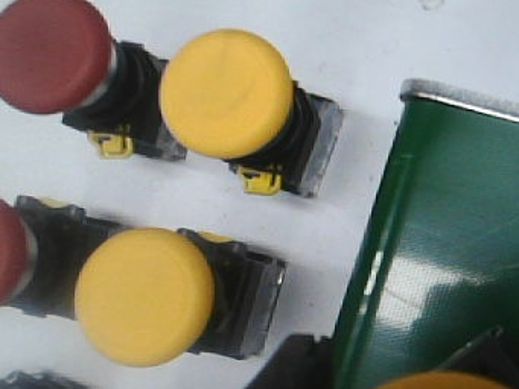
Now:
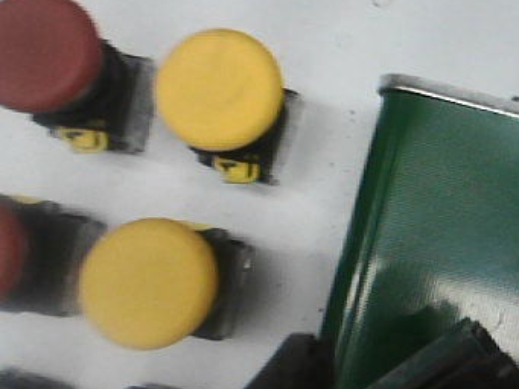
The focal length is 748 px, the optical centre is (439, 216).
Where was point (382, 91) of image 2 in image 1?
[403, 98]
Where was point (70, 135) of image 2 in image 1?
[99, 140]
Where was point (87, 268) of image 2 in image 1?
[83, 276]
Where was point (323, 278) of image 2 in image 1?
hidden
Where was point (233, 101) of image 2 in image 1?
[240, 104]
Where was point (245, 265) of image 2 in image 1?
[277, 280]
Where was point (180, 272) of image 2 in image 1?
[174, 286]
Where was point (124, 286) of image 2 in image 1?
[117, 298]
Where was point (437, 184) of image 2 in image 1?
[456, 201]
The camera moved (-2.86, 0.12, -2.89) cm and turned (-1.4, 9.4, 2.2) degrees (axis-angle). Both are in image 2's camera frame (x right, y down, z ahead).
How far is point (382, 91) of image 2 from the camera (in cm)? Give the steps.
In image 1: (403, 98)
Lens distortion: small
Corrected for the turn = (403, 98) rotated by (1.4, -9.4, -2.2) degrees = (272, 80)
Shift in x = 272 - 382 = -110 px
Pixels from centre = 272 - 439 = -167 px
Depth = (focal length * move right - pixels from centre * move ahead) / shift = (748 * (-2.86) - (-167) * (-2.89)) / (-110) = (-2139.28 - 482.63) / (-110) = -2621.91 / (-110) = 23.8 cm
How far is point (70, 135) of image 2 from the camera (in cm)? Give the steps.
In image 1: (99, 140)
Lens distortion: small
Corrected for the turn = (99, 140) rotated by (1.4, -9.4, -2.2) degrees = (-67, 130)
Shift in x = -67 - 70 = -137 px
Pixels from centre = -67 - 439 = -506 px
Depth = (focal length * move right - pixels from centre * move ahead) / shift = (748 * (-2.86) - (-506) * (-2.89)) / (-137) = (-2139.28 - 1462.34) / (-137) = -3601.62 / (-137) = 26.3 cm
